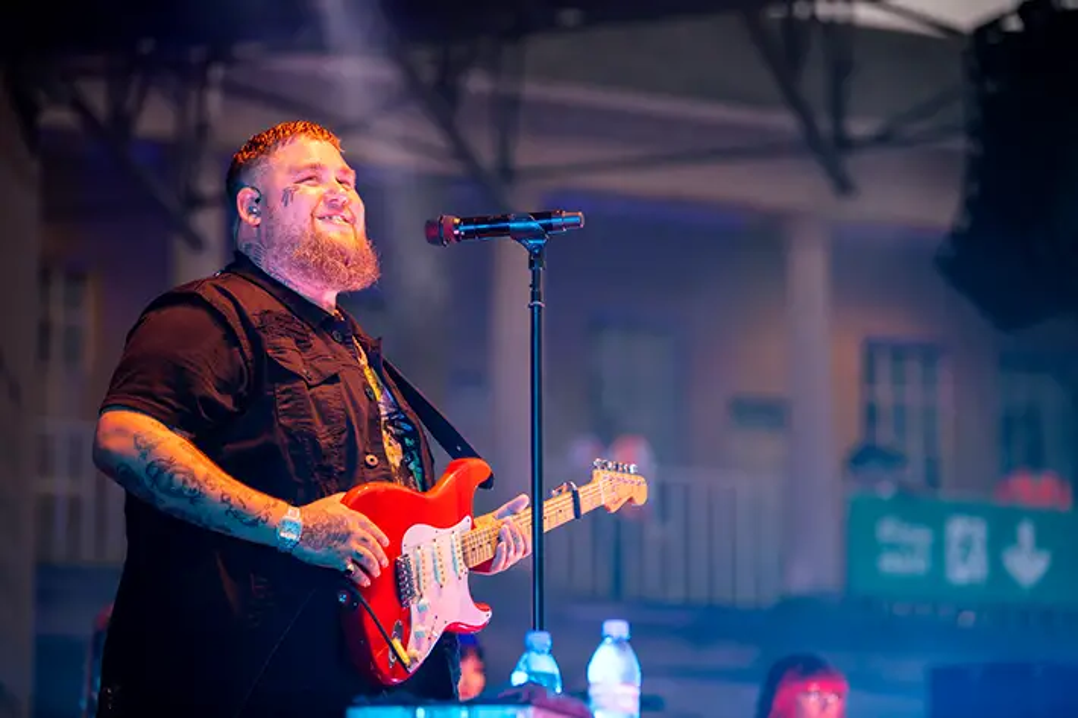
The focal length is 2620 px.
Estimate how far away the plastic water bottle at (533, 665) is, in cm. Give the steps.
Opposite edges: (548, 632), (548, 691)
True size ≈ 18.0 cm
Size in the image = 691 - 632 = 59 px
Depth = focal length * true size / size in the image = 2620 * 18.0 / 59 = 799.3 cm
